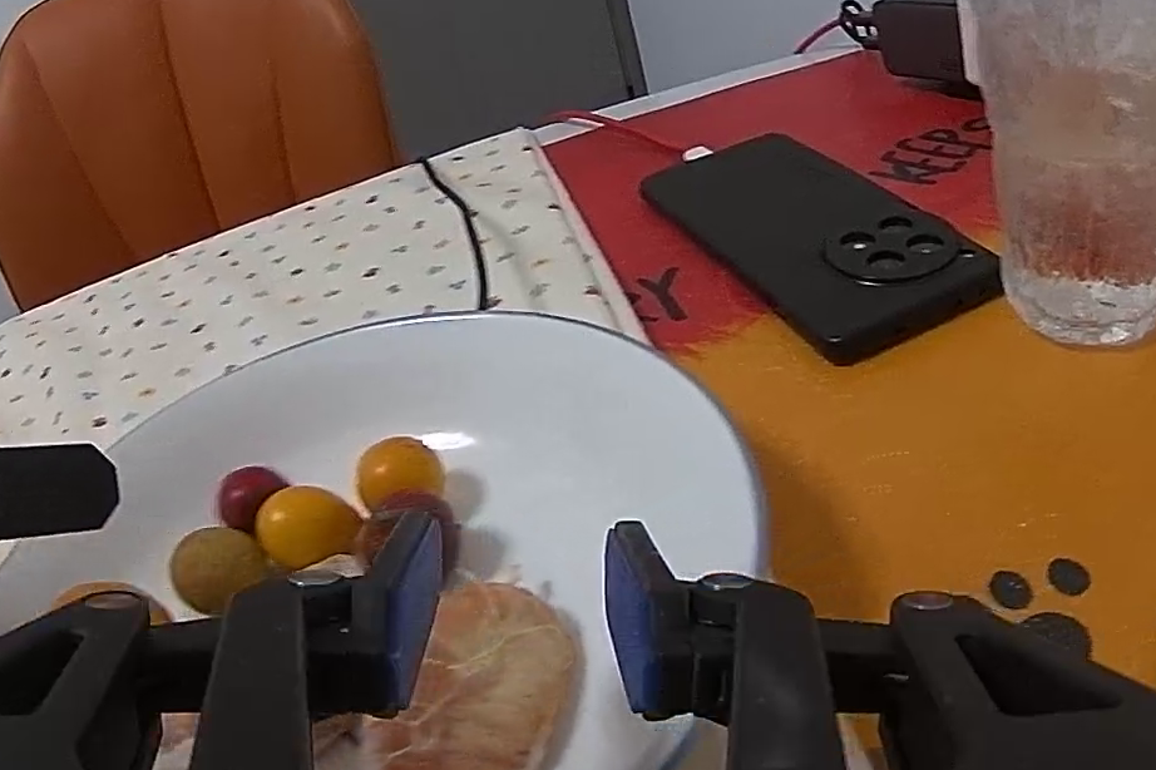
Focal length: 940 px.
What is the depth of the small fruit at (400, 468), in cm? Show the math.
Real size ≈ 2.4 cm
Endpoints: (356, 478), (440, 460)
Size in pixels = √((440 − 356)² + (478 − 460)²) = 86 px
Depth = focal length × real size / size in pixels = 940 × 2.4 / 86 = 26.2 cm
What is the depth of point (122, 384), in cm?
40.3
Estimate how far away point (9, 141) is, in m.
0.905
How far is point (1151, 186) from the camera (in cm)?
22.1
